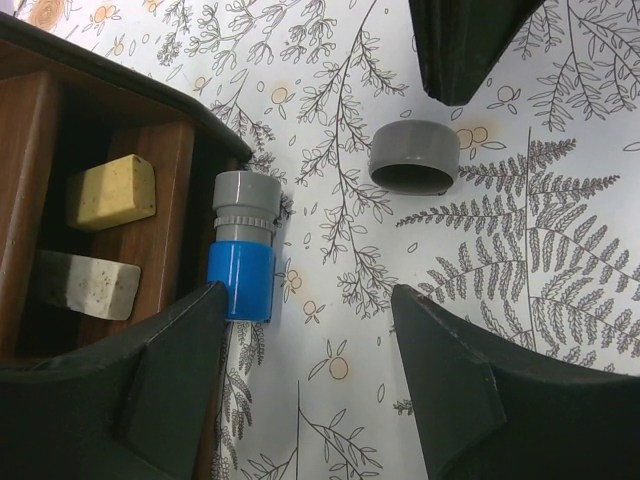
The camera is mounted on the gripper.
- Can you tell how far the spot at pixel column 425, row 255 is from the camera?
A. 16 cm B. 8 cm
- A
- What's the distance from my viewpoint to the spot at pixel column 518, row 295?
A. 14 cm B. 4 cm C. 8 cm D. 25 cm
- A
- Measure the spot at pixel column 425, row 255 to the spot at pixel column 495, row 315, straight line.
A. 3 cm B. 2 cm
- A
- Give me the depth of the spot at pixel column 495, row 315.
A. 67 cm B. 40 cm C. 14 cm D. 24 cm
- C
